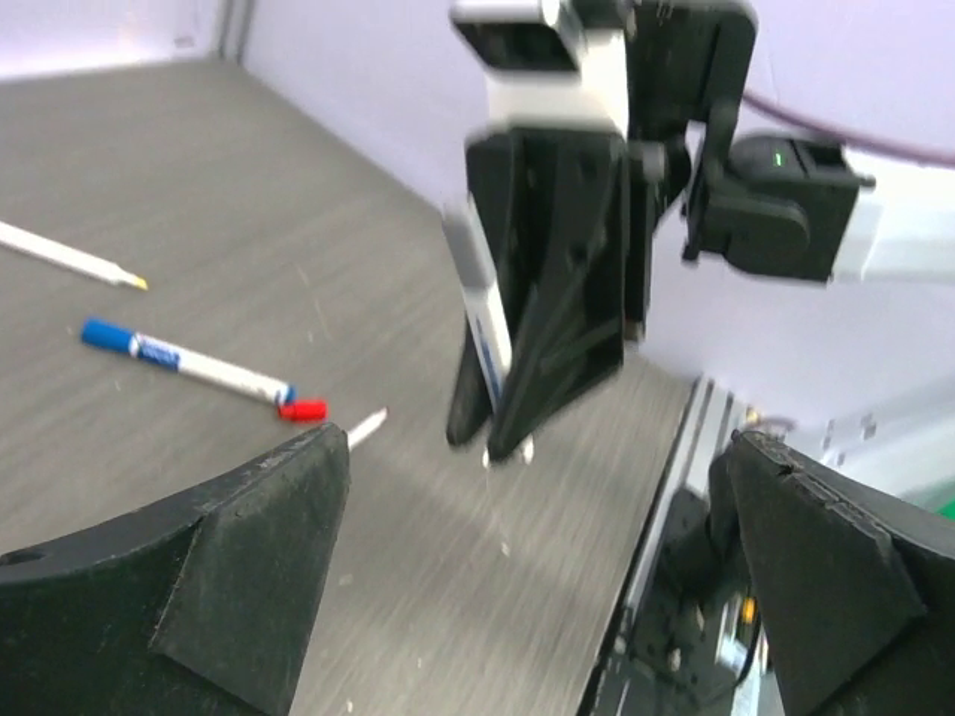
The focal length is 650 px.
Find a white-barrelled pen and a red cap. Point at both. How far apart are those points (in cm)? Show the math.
White-barrelled pen: at (463, 227), depth ≈ 20.0 cm
Red cap: at (305, 410), depth ≈ 47.5 cm
Offset across the image ≈ 17.2 cm
Depth offset = 47.5 − 20.0 = 27.5 cm
Straight-line distance = √(offset across the image² + depth offset²) = √(17.2² + 27.5²) = 32.4 cm
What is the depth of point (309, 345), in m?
0.535
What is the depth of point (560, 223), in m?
0.242
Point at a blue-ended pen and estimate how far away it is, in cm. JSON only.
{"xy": [108, 336], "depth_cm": 43.7}
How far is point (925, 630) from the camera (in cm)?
7.2
